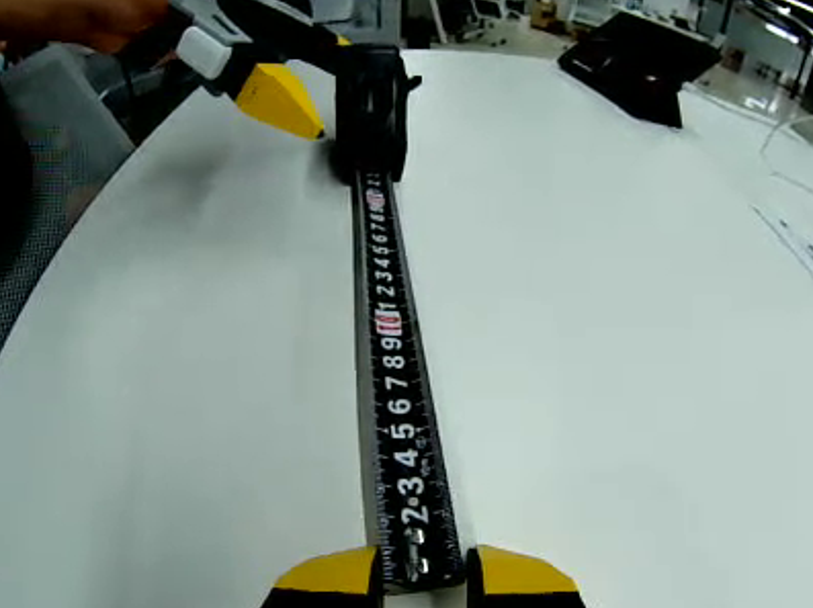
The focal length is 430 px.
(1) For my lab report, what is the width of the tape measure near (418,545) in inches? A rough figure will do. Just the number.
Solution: 1
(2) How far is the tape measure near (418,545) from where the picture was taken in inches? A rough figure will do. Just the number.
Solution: 4
